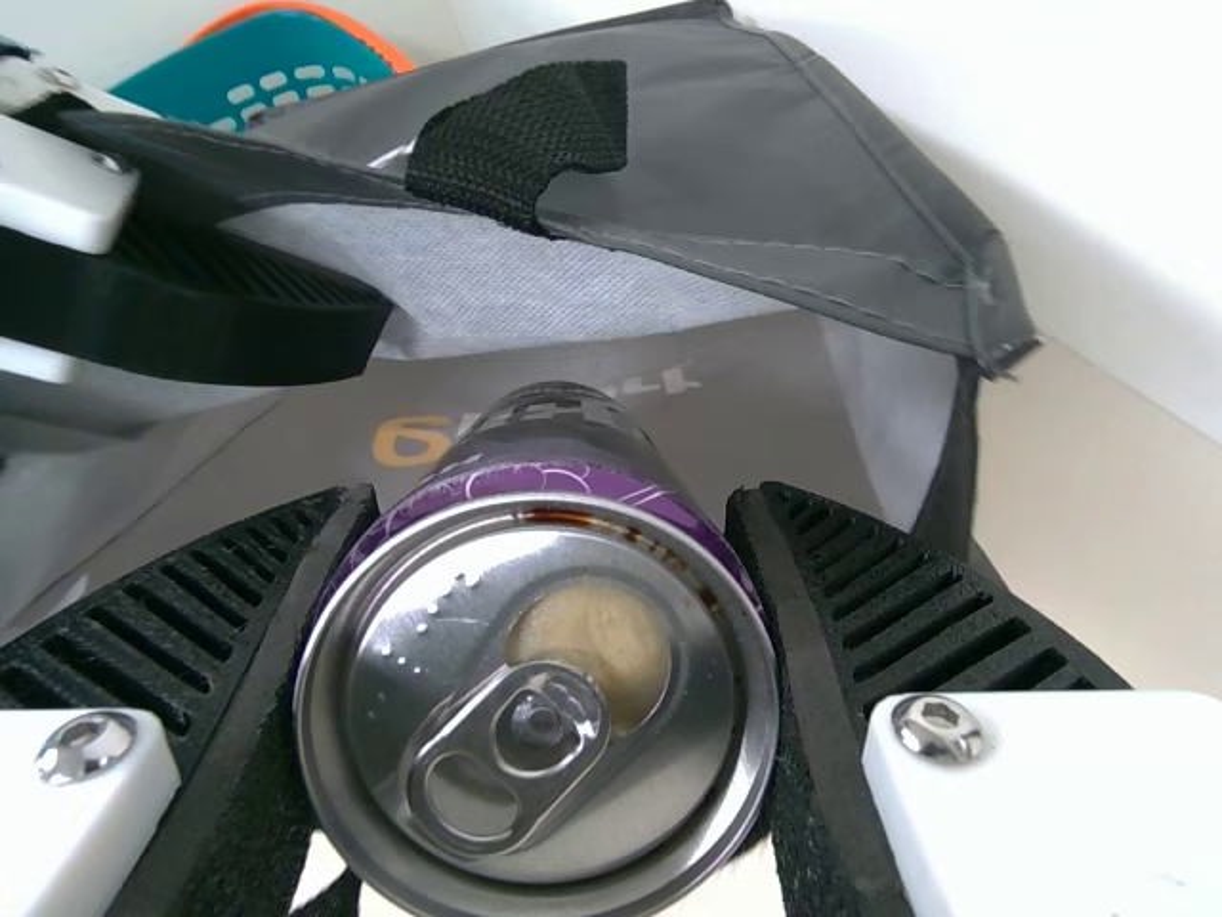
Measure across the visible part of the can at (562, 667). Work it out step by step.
Actual size ~ 5.5 cm
Edge pixels: (332, 838), (727, 546)
Size in the image = sqrt((727 - 332)**2 + (838 - 546)**2) = 491 px
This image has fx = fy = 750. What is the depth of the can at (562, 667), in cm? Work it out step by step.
Distance from the camera = focal length * actual size / size in the image = 750 * 5.5 / 491 = 8.4 cm
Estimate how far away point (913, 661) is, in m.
0.078
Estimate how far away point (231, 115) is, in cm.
68.0
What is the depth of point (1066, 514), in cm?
35.6
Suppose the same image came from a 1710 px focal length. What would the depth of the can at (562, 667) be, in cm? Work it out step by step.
Distance from the camera = focal length * actual size / size in the image = 1710 * 5.5 / 491 = 19.2 cm
